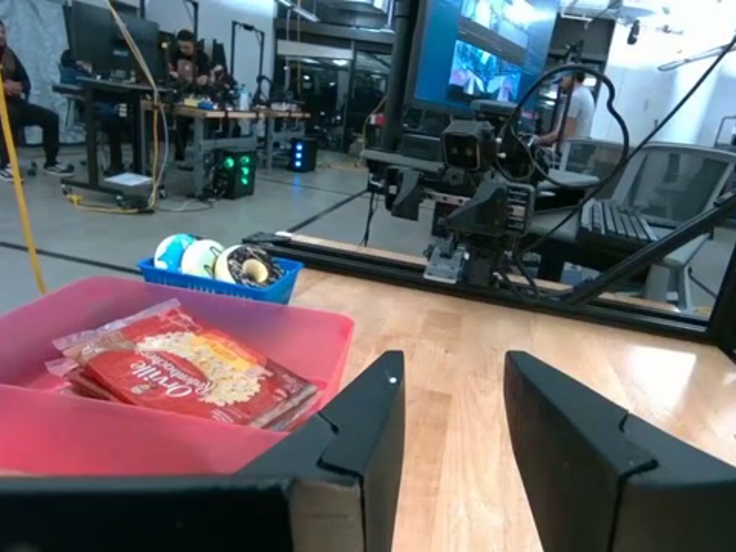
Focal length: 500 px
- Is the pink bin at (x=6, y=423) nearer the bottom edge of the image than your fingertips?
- yes
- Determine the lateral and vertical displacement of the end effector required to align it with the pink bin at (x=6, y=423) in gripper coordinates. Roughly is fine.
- left: 10 in; down: 5 in
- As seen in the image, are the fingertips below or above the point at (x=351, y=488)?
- above
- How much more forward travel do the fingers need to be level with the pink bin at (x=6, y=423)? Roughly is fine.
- 6 in
